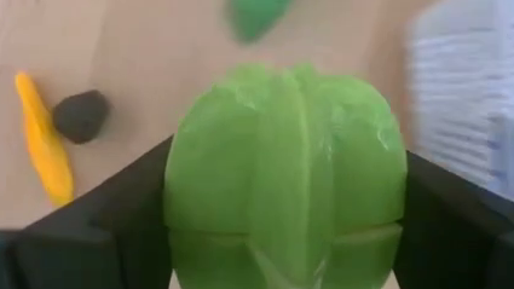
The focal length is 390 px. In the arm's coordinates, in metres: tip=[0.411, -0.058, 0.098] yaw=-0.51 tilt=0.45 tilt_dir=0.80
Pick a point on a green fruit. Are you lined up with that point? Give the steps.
Green fruit: at (286, 167)
Spot straight below the gripper: (272, 163)
Error right in the picture ~ -0.006 m, ignoring height (the point only appears right of the landing spot because of the viewpoint)
Error up in the picture ~ 0.002 m
Picture right, in the arm's axes = (cos(yaw), sin(yaw)) = (cos(-0.51), sin(-0.51)) = (0.873, -0.488)
Picture up, in the arm's axes = (-sin(yaw), cos(yaw)) = (0.488, 0.873)
Move = error right * picture right + error up * picture up = -0.006 * (0.873, -0.488) + 0.002 * (0.488, 0.873) = (-0.004, 0.005) m
Target = tip + move = (0.411, -0.058) + (-0.004, 0.005) = (0.407, -0.053) m
Distance to move = sqrt((-0.004)**2 + 0.005**2) = 0.006 m
Lined up (within 0.02 m)? 0.006 < 0.02, so yes
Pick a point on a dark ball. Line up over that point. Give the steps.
Dark ball: at (81, 111)
Spot straight below the gripper: (272, 163)
Error right in the picture ~ -0.072 m
Error up in the picture ~ 0.017 m
Picture right, in the arm's axes = (cos(yaw), sin(yaw)) = (cos(-0.51), sin(-0.51)) = (0.873, -0.488)
Picture up, in the arm's axes = (-sin(yaw), cos(yaw)) = (0.488, 0.873)
Move = error right * picture right + error up * picture up = -0.072 * (0.873, -0.488) + 0.017 * (0.488, 0.873) = (-0.055, 0.050) m
Target = tip + move = (0.411, -0.058) + (-0.055, 0.050) = (0.356, -0.008) m
Distance to move = sqrt((-0.055)**2 + 0.050**2) = 0.074 m
Lined up before the move (within 0.02 m)? 0.074 >= 0.02, so no
